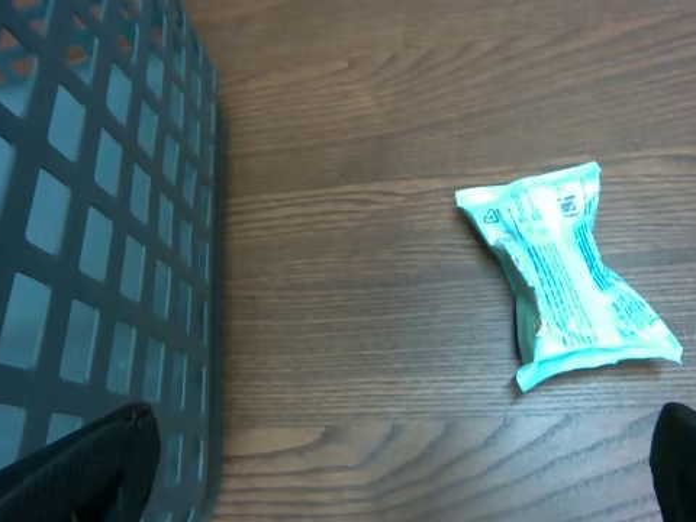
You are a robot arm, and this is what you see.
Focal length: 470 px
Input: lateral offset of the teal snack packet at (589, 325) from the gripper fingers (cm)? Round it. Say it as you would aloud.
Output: ten centimetres to the right
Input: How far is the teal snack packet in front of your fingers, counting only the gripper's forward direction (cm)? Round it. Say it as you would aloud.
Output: thirteen centimetres
